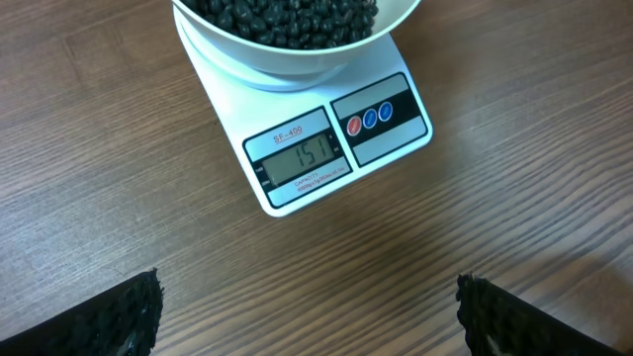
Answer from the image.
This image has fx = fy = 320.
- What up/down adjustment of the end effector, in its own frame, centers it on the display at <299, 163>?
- down 2.3 centimeters
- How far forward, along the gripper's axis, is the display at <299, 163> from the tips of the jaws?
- 14.9 centimeters
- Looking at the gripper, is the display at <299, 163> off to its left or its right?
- left
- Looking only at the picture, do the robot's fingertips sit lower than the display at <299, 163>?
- yes
